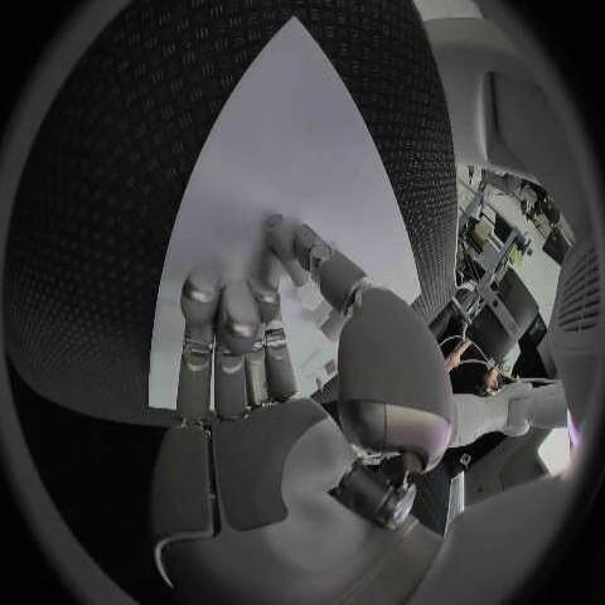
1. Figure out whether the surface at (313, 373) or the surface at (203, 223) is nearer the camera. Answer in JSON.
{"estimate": "surface at (203, 223)"}
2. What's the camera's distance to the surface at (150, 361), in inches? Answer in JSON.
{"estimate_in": 6}
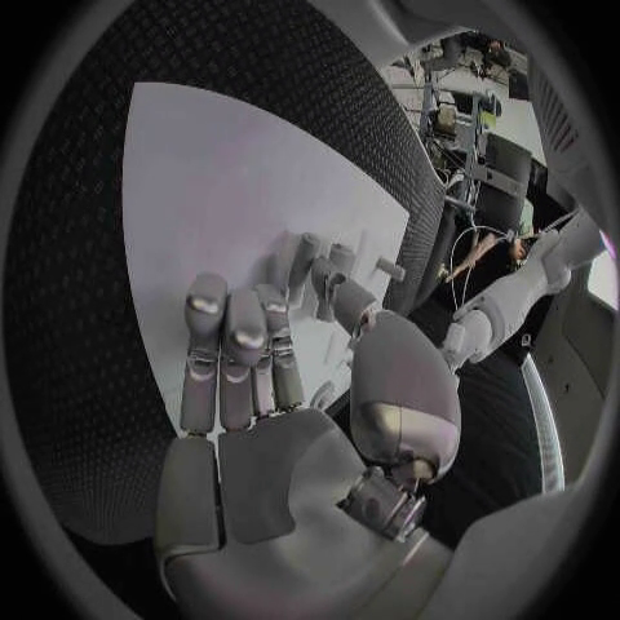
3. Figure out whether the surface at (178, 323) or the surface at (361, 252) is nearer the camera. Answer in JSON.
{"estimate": "surface at (178, 323)"}
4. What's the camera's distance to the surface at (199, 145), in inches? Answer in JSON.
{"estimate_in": 3}
